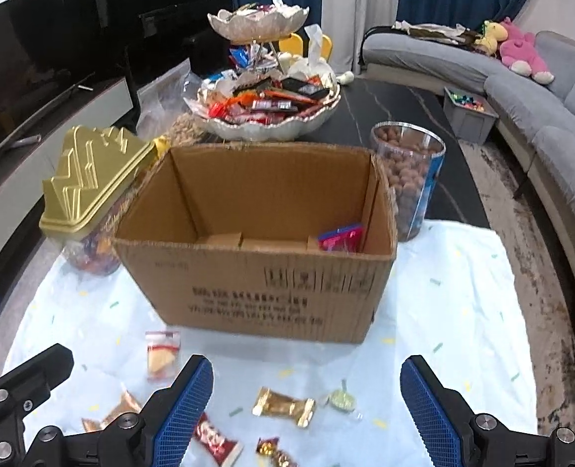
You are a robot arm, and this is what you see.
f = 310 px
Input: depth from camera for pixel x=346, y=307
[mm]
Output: 254
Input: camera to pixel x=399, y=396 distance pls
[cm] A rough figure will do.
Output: 27
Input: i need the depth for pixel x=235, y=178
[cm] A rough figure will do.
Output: 35
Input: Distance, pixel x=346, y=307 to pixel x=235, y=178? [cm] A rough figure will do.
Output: 19
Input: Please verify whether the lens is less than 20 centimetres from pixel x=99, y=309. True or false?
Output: false
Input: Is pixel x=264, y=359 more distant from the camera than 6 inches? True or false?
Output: true
